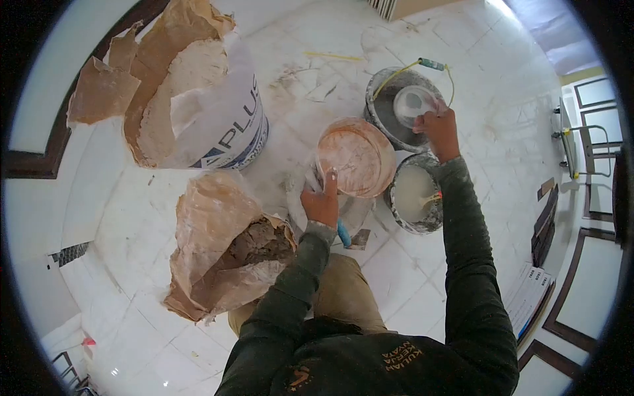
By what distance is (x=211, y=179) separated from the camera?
449 millimetres

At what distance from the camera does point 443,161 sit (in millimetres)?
310

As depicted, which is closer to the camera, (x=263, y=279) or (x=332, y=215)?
(x=332, y=215)

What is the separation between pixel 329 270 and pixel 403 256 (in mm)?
332

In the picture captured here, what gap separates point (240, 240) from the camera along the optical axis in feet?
2.083

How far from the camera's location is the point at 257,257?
65.4 centimetres

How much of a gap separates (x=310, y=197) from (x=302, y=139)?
40.5 centimetres

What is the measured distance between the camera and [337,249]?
2.336ft

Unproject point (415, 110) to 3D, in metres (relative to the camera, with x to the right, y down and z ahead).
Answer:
(0.216, -0.191, 0.384)

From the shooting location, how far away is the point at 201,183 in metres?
0.435

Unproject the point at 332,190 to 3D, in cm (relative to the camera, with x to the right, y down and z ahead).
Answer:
(2.5, -1.2, 35.3)

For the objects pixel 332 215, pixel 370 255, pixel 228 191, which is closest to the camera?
pixel 332 215

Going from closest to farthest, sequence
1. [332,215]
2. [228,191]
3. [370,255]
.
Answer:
[332,215] < [228,191] < [370,255]

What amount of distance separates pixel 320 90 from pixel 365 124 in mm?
371

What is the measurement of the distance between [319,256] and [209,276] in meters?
0.351

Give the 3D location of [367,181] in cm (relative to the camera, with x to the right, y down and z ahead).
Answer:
(11.0, -3.5, 44.3)

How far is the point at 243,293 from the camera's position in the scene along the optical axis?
17.85 inches

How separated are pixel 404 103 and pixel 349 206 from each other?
1.239 feet

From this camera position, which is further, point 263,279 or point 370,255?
point 370,255

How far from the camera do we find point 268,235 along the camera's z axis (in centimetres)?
62.4

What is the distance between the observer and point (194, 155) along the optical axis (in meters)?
0.269

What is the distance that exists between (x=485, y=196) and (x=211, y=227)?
115.2cm
